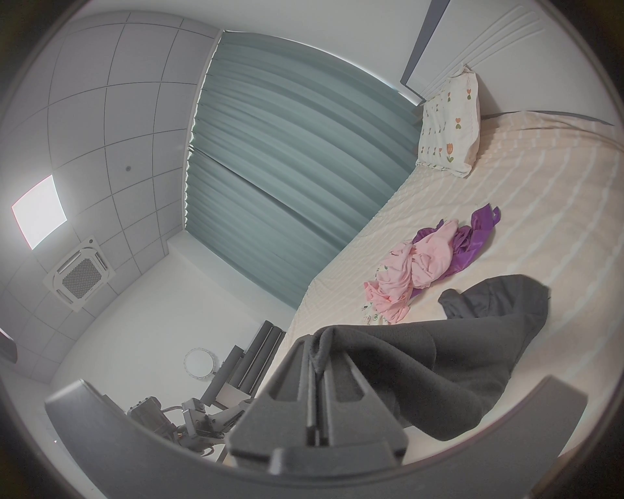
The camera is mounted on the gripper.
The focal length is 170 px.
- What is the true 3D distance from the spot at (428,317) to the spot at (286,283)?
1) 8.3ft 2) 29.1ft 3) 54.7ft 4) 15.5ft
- 1) 8.3ft
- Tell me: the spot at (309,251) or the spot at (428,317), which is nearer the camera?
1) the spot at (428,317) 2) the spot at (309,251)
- 1) the spot at (428,317)
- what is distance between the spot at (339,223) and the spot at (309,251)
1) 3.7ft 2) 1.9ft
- 2) 1.9ft
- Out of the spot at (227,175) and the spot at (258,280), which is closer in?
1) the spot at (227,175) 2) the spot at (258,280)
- 1) the spot at (227,175)
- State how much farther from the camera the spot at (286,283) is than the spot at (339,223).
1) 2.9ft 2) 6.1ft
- 1) 2.9ft
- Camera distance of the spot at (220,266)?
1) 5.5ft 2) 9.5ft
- 2) 9.5ft
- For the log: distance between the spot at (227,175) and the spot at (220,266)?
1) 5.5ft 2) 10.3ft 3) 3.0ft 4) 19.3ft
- 1) 5.5ft
